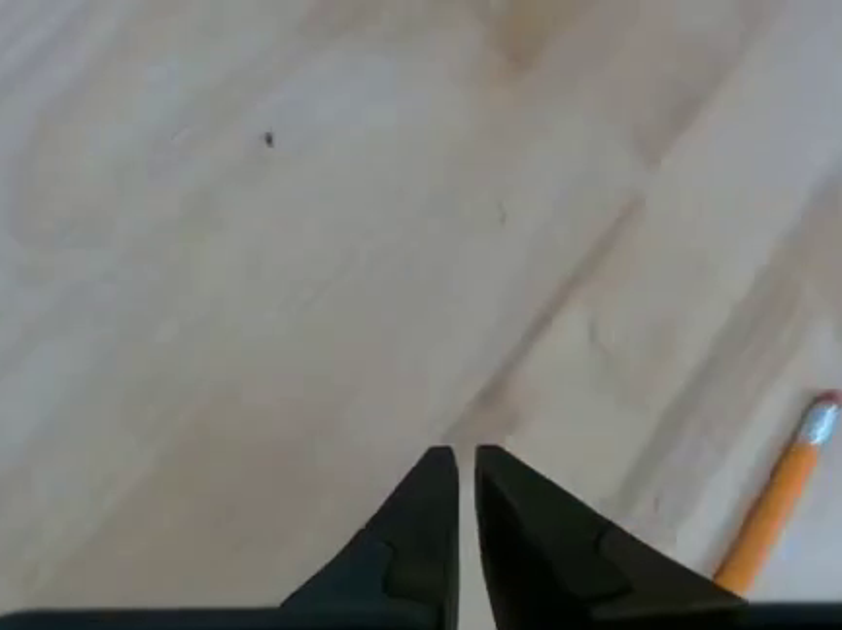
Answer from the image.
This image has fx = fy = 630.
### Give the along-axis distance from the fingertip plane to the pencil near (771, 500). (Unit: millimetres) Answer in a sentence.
Moving straight along its axis, the tool tip reaches the level of the pencil near (771, 500) after 61mm.

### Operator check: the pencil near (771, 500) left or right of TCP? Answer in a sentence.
In this image, the pencil near (771, 500) sits on the gripper's right.

